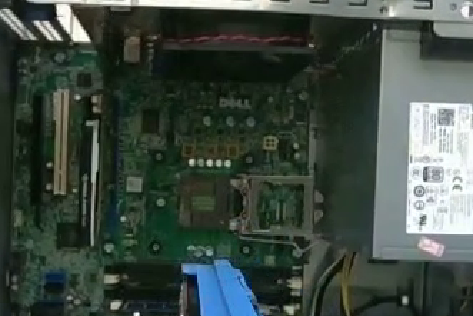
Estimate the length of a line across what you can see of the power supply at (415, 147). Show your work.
Physical span: about 13.6 cm
Endpoints: (407, 259), (424, 28)
Span in the image = sqrt((424 - 407)^2 + (259 - 28)^2) = 232 px
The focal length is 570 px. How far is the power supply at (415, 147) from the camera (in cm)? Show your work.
Depth = focal length * physical span / span in the image = 570 * 13.6 / 232 = 33.4 cm
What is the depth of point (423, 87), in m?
0.334
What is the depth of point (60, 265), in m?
0.472
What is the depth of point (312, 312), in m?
0.475
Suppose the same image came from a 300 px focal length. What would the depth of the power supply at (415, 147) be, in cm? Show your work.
Depth = focal length * physical span / span in the image = 300 * 13.6 / 232 = 17.6 cm
